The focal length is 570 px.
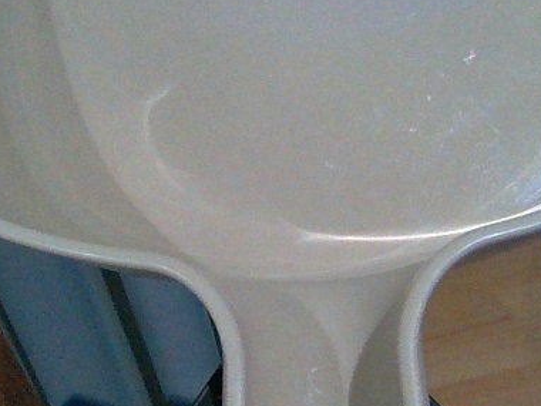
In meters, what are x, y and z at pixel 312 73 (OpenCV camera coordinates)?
(0.012, -0.038, 0.172)

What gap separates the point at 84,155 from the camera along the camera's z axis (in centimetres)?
17.6

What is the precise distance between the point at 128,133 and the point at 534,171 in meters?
0.116

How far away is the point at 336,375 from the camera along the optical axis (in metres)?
0.085

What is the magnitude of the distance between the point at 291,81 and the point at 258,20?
0.073 ft

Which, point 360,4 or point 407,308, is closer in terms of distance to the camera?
point 407,308

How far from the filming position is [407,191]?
15.4 cm

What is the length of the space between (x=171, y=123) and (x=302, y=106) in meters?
0.040

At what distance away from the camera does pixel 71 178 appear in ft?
0.564

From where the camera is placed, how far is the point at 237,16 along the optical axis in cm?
17.9

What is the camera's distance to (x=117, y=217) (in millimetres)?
165

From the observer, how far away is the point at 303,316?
92 millimetres

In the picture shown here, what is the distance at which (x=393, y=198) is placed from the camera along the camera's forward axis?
0.154m

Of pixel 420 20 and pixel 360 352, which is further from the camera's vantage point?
pixel 420 20

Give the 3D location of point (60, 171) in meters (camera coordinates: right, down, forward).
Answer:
(-0.064, -0.009, 0.173)

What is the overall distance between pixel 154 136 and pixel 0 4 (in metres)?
0.069

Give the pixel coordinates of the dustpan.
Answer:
(276, 99)

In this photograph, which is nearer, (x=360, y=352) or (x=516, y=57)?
(x=360, y=352)
